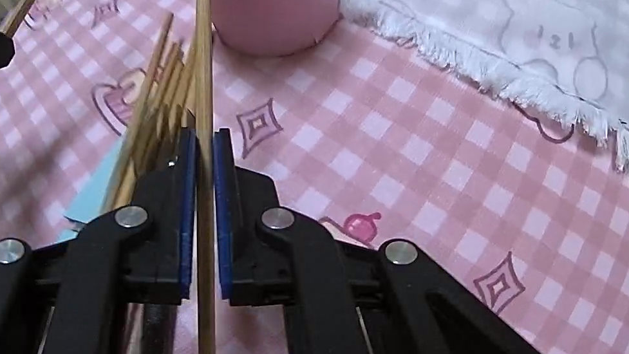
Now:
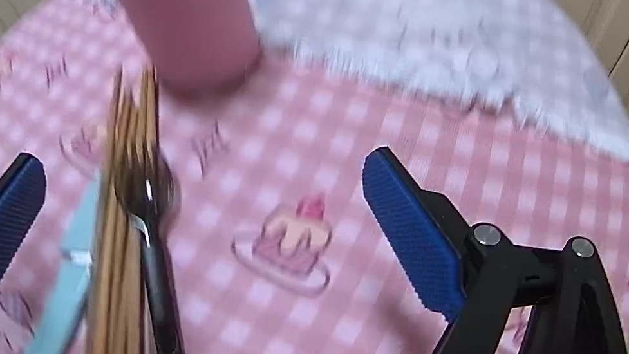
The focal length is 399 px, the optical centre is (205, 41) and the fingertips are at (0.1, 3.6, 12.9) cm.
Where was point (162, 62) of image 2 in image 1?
[218, 11]
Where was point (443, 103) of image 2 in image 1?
[541, 122]
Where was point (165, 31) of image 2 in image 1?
out of view
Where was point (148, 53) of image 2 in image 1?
out of view
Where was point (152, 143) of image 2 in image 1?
[191, 109]
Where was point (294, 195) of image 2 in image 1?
[345, 206]
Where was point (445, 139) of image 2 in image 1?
[535, 169]
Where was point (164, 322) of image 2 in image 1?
[155, 329]
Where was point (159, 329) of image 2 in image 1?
[150, 335]
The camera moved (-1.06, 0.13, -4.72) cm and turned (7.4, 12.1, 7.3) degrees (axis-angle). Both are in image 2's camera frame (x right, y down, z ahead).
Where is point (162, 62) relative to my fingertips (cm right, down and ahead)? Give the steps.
In image 1: (218, 11)
Lens distortion: small
With the camera's turn undone = (218, 11) rotated by (-7.4, -12.1, -7.3) degrees = (132, 67)
Parallax in x = 132 - 162 = -30 px
Pixels from centre = 132 - 205 = -73 px
Depth = (focal length · move right - pixels from centre · move ahead) / parallax = (399 · (-1.06) - (-73) · (-4.72)) / (-30) = (-422.94 - 344.56) / (-30) = -767.5 / (-30) = 25.6 cm
Right of the camera = (x - centre x) · depth / focal length = (162 - 205) · 25.6 / 399 = -2.8 cm
Down from the camera = (y - centre y) · depth / focal length = (62 - 41) · 25.6 / 399 = 1.3 cm
Offset = (right, down, depth) - fingertips = (-2.8, 1.3, 25.6) - (0.1, 3.6, 12.9) = (-2.9, -2.3, 12.7) cm
Between the fingers? no
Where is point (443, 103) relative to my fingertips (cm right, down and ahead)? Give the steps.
In image 1: (541, 122)
Lens distortion: too large to triangulate
Estimated depth ≈ 21.6 cm
Right of the camera ≈ 15.0 cm
Down from the camera ≈ 4.0 cm
Offset = (right, down, depth) - fingertips = (15.0, 4.0, 21.6) - (0.1, 3.6, 12.9) = (14.9, 0.4, 8.7) cm
Between the fingers? no
